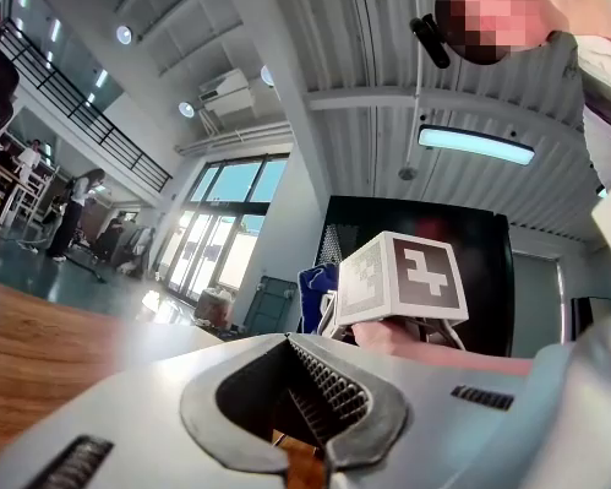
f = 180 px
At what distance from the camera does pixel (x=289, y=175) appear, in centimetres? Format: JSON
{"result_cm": 400.8}
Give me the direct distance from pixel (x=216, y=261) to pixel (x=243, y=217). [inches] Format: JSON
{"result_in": 50.2}
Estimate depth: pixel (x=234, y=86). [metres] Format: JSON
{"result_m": 3.704}
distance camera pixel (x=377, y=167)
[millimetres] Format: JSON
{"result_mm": 2377}
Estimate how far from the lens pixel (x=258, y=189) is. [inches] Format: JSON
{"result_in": 185.7}
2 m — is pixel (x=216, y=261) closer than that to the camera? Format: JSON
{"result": false}
